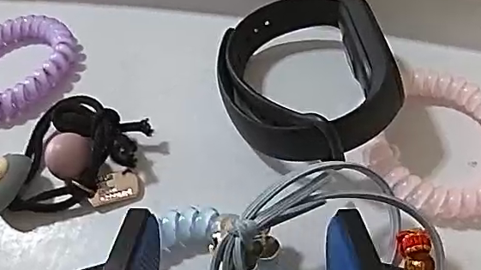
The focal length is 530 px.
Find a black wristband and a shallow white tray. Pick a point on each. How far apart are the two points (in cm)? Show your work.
Black wristband: at (283, 134), depth ≈ 14.3 cm
Shallow white tray: at (149, 7), depth ≈ 20.9 cm
Gap in the image plane ≈ 6.6 cm
Depth gap = 20.9 - 14.3 = 6.6 cm
Distance = √(gap in the image plane² + depth gap²) = √(6.6² + 6.6²) = 9.3 cm
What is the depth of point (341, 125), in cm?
13.9
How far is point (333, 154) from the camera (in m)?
0.141
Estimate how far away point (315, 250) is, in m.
0.139
